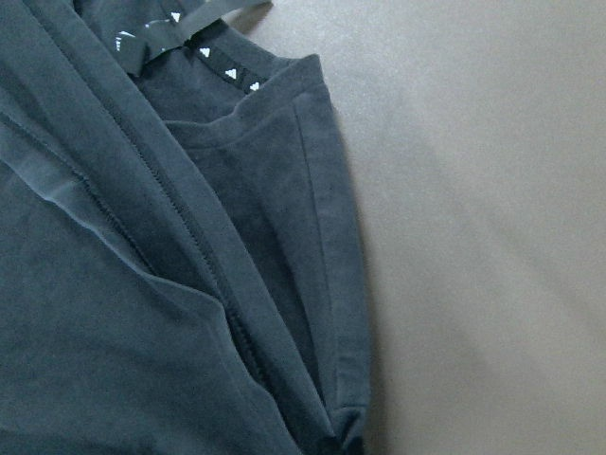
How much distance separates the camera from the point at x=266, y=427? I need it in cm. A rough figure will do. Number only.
18
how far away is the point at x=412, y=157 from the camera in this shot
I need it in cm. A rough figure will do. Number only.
20
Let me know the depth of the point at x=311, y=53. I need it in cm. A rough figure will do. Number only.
23
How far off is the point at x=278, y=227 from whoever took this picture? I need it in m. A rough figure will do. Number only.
0.20
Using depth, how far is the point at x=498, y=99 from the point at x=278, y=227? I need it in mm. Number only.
116
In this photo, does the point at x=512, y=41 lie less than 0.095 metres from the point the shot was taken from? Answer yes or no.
No
